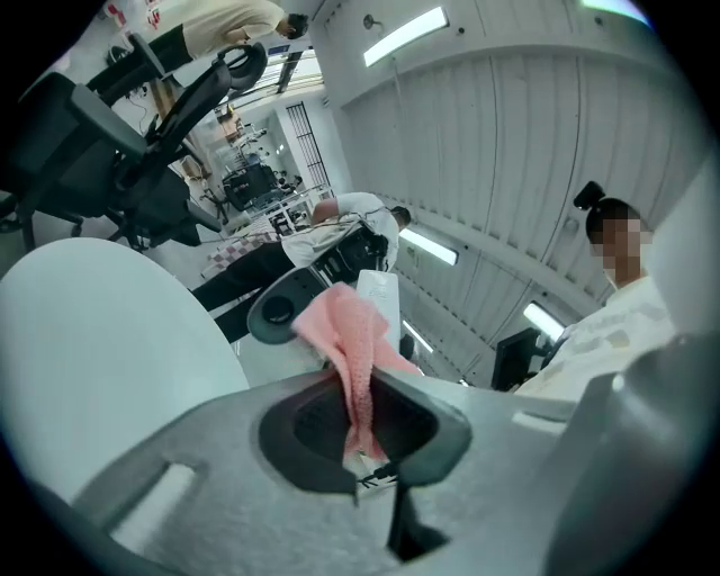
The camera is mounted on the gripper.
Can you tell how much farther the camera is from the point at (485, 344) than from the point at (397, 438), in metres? 2.46
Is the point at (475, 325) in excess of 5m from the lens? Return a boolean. false
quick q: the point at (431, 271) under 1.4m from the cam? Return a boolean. false
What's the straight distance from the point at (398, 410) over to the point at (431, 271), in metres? 3.36
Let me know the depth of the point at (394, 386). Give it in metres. 0.07
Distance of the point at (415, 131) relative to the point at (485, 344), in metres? 3.61
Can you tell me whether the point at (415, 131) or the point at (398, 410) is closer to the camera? point at (398, 410)
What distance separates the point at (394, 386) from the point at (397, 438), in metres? 0.03
